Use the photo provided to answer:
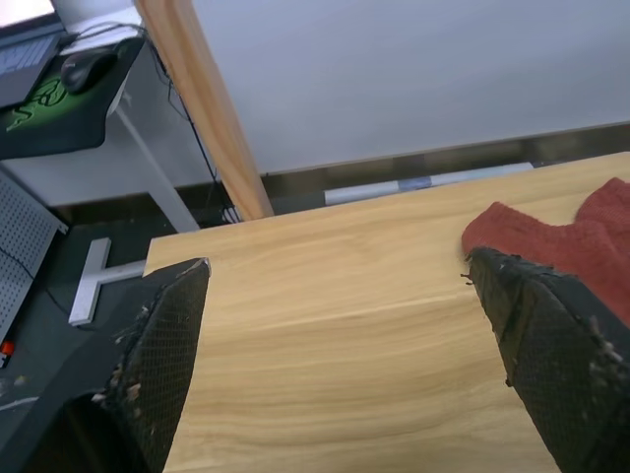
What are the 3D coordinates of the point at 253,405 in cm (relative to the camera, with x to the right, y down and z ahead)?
(-4.2, 11.9, 26.5)

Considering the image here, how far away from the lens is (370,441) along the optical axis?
0.238 metres

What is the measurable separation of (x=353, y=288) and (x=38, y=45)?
2.949ft

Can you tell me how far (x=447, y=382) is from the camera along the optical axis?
0.820ft

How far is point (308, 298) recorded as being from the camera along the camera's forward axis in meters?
0.308

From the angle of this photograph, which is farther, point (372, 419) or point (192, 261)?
point (372, 419)

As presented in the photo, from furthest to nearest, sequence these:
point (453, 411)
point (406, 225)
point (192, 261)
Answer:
point (406, 225) > point (453, 411) > point (192, 261)

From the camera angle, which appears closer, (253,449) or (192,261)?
(192,261)

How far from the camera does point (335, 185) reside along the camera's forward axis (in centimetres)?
124.5

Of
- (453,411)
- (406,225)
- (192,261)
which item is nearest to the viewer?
(192,261)

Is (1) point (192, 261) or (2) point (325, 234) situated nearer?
(1) point (192, 261)

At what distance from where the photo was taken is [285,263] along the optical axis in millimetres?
334

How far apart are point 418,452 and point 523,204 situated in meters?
0.211

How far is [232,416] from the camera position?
263 mm

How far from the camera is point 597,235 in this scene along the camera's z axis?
283 mm

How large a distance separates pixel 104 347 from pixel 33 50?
99.4 cm

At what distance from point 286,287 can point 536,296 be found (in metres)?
0.254

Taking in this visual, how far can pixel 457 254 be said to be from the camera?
303 mm

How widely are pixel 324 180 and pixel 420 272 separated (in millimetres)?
946

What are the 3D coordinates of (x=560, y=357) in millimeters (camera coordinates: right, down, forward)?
(44, 23, 69)

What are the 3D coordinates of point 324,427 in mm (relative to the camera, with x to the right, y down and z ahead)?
(6, 126, 248)

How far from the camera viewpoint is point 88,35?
2.660 feet

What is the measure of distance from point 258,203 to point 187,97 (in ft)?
0.364
